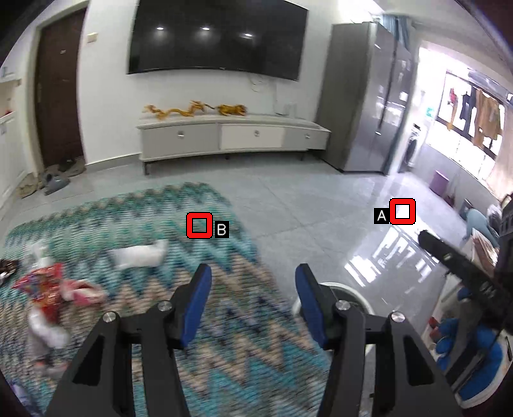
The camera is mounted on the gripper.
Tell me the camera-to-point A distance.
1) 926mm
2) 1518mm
2) 1518mm
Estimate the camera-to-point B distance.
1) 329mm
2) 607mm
1) 329mm
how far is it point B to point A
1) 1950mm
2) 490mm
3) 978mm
1) 1950mm
